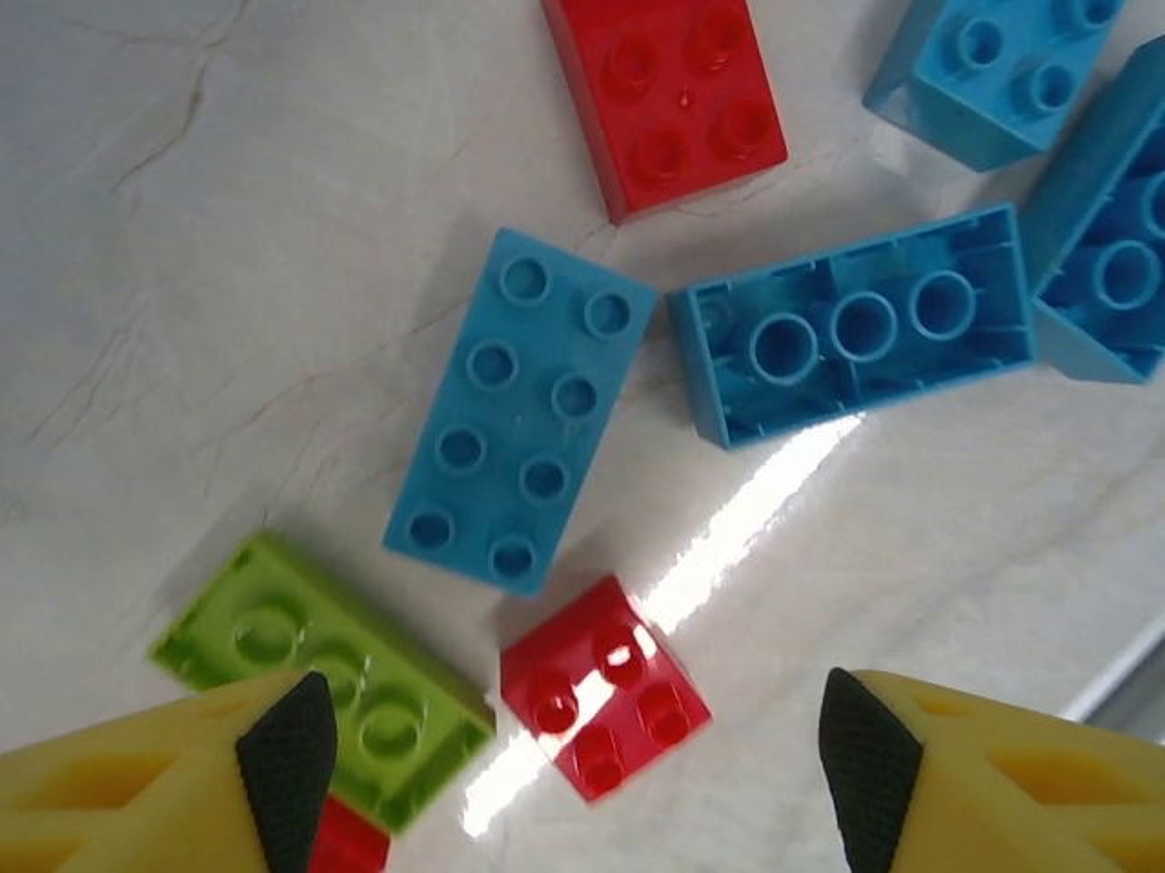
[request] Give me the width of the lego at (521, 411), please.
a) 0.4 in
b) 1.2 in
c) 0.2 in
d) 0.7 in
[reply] b) 1.2 in
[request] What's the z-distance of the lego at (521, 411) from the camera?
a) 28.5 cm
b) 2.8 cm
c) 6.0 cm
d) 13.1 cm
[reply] d) 13.1 cm
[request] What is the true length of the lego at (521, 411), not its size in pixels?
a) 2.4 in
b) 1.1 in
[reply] a) 2.4 in
